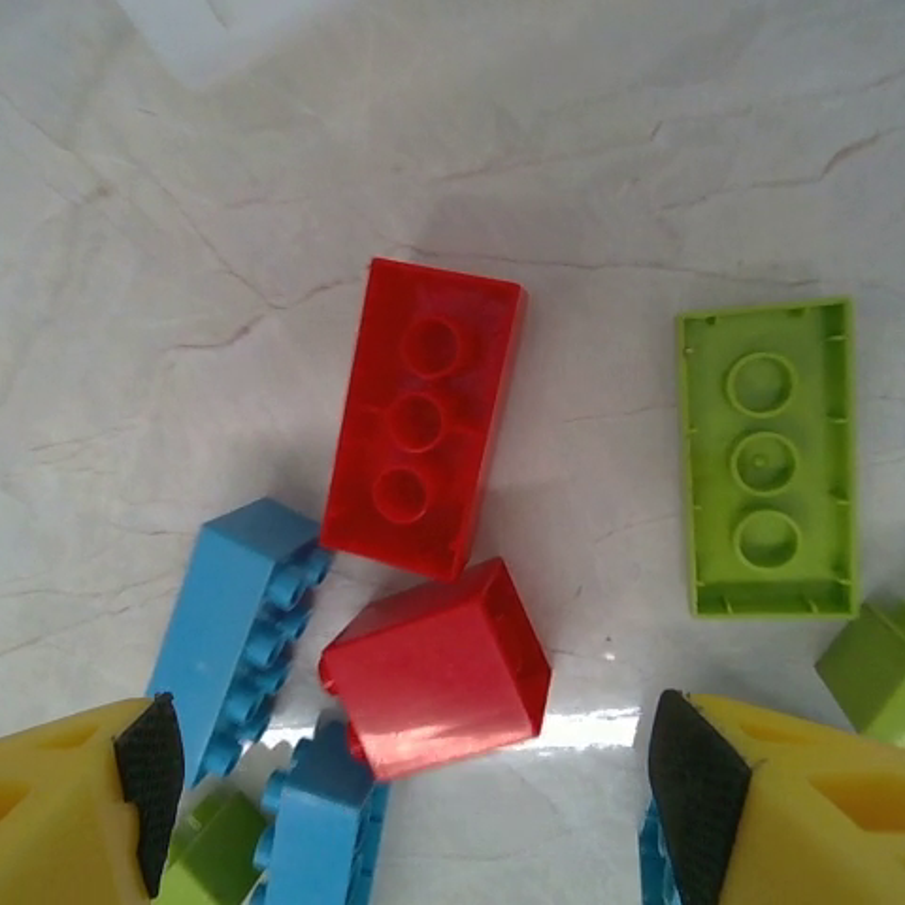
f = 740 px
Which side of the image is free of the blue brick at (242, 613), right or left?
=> right
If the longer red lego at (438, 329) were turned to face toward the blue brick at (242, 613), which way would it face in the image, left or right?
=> left
